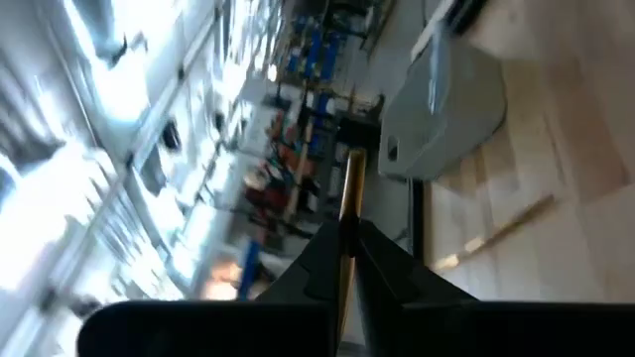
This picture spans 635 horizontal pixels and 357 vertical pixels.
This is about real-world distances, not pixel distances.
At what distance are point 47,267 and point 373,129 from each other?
3510mm

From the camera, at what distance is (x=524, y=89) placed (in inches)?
13.91

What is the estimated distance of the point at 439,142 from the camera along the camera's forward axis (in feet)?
1.353

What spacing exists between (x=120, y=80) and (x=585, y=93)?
148.50 inches

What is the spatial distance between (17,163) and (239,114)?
9.114 ft

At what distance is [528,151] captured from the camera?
325 millimetres

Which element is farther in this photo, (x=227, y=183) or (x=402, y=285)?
(x=227, y=183)

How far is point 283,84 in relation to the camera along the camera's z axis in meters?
4.980

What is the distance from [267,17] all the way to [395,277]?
5.622 meters

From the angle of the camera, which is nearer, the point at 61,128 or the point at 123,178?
the point at 61,128

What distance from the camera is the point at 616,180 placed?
232 millimetres

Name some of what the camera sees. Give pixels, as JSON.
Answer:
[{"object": "brown stick", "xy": [349, 194]}]

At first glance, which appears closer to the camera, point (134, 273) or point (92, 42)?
point (92, 42)

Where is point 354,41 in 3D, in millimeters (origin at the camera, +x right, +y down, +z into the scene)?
(576, -2308, 5270)

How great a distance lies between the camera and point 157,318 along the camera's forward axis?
3.4cm

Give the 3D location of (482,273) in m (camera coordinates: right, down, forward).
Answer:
(0.176, 0.099, 0.345)

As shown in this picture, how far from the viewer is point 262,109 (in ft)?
15.993

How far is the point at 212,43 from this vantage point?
14.808ft
